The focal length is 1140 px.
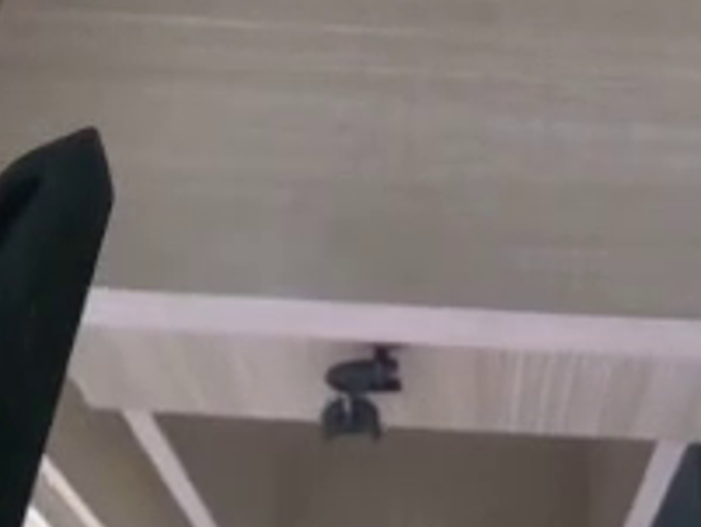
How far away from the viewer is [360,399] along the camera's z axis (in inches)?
17.89

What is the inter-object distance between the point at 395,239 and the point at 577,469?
59.5 centimetres

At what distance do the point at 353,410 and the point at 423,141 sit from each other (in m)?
0.108

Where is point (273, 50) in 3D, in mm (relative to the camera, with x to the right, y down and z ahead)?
(-30, -84, 461)

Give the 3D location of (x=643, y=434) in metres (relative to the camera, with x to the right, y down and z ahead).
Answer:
(0.129, 0.076, 0.509)

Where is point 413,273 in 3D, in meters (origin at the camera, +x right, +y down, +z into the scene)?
(0.022, 0.004, 0.403)

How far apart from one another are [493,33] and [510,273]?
0.112 metres

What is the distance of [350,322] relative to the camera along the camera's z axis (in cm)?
40.8

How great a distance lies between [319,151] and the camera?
433 mm

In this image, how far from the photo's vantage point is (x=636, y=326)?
0.392m

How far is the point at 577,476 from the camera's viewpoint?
3.114ft

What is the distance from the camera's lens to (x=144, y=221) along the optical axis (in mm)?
423

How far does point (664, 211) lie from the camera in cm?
41.1

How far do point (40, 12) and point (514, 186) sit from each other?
0.208 m

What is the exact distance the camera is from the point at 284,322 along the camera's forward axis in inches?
16.22

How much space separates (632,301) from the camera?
393 millimetres
